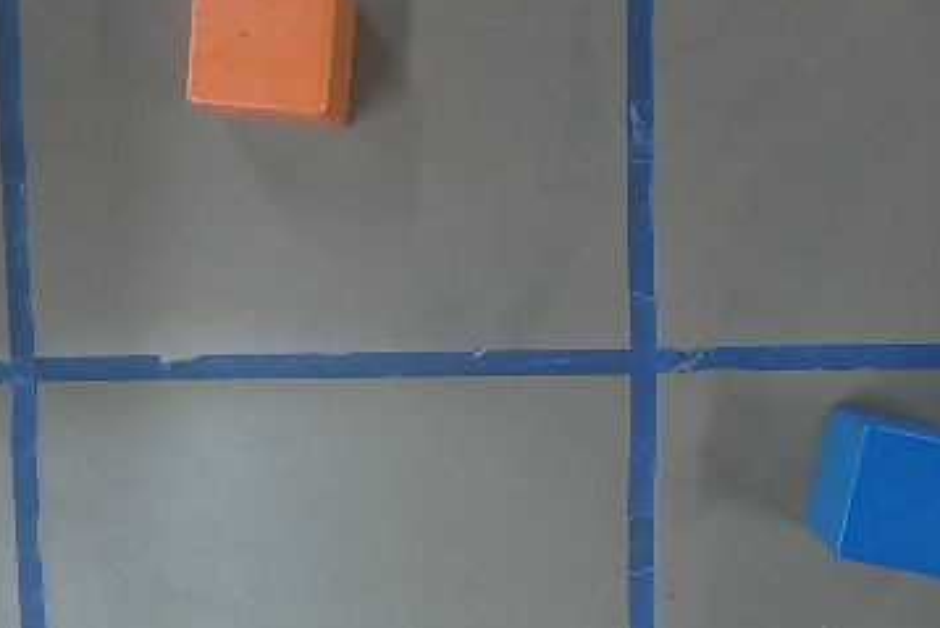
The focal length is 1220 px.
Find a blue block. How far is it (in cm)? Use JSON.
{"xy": [901, 492], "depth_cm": 42.7}
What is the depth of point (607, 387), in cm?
47.8
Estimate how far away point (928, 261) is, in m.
0.47
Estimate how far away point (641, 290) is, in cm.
47.3
